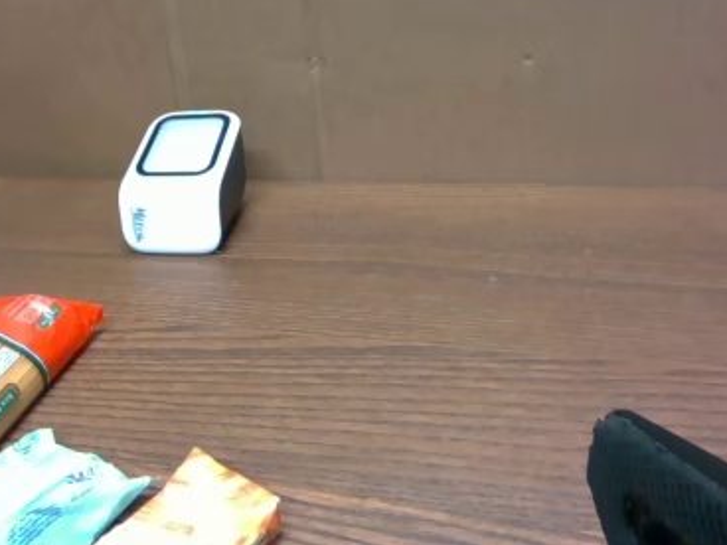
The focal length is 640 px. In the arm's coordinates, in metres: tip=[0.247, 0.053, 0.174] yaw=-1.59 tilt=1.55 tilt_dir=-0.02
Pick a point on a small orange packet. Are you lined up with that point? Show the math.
Small orange packet: at (206, 522)
Where the gripper would land if it went straight down: below the image
Gap right in the image ≈ -0.051 m
Gap up in the image ≈ 0.114 m
Image right, in the arm's axes = (cos(yaw), sin(yaw)) = (cos(-1.59), sin(-1.59)) = (-0.019, -1.000)
Image up, in the arm's axes = (-sin(yaw), cos(yaw)) = (1.000, -0.019)
Move = gap right * image right + gap up * image up = -0.051 * (-0.019, -1.000) + 0.114 * (1.000, -0.019) = (0.115, 0.049) m
Target = tip + move = (0.247, 0.053) + (0.115, 0.049) = (0.362, 0.102) m
Distance to move = sqrt(0.115^2 + 0.049^2) = 0.125 m
Lined up (within 0.02 m)? 0.125 >= 0.02, so no
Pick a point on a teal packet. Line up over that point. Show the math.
Teal packet: at (52, 492)
Where the gripper would land if it went straight down: below the image
Gap right in the image ≈ -0.125 m
Gap up in the image ≈ 0.135 m
Image right, in the arm's axes = (cos(yaw), sin(yaw)) = (cos(-1.59), sin(-1.59)) = (-0.019, -1.000)
Image up, in the arm's axes = (-sin(yaw), cos(yaw)) = (1.000, -0.019)
Move = gap right * image right + gap up * image up = -0.125 * (-0.019, -1.000) + 0.135 * (1.000, -0.019) = (0.137, 0.122) m
Target = tip + move = (0.247, 0.053) + (0.137, 0.122) = (0.384, 0.175) m
Distance to move = sqrt(0.137^2 + 0.122^2) = 0.183 m
Already lined up (within 0.02 m)? 0.183 >= 0.02, so no
